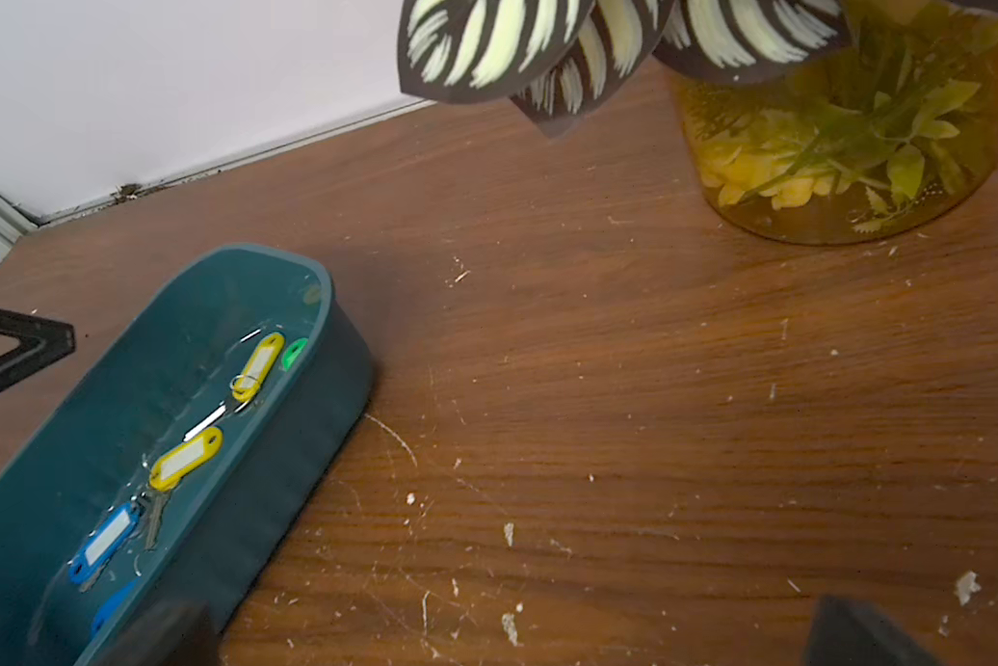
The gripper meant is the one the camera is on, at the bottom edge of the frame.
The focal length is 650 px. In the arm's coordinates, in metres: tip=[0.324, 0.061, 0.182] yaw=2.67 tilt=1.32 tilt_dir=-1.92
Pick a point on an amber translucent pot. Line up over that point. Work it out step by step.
Amber translucent pot: pixel (844, 153)
Where the gripper would land: below the picture
Error right in the picture ~ 0.108 m
Error up in the picture ~ 0.199 m
Picture right, in the arm's axes = (cos(yaw), sin(yaw)) = (cos(2.67), sin(2.67)) = (-0.891, 0.454)
Picture up, in the arm's axes = (-sin(yaw), cos(yaw)) = (-0.454, -0.891)
Move = error right * picture right + error up * picture up = 0.108 * (-0.891, 0.454) + 0.199 * (-0.454, -0.891) = (-0.187, -0.128) m
Goal = tip + move = (0.324, 0.061) + (-0.187, -0.128) = (0.137, -0.067) m
Distance to move = sqrt((-0.187)**2 + (-0.128)**2) = 0.227 m
Lined up to begin with (within 0.02 m)? 0.227 >= 0.02, so no
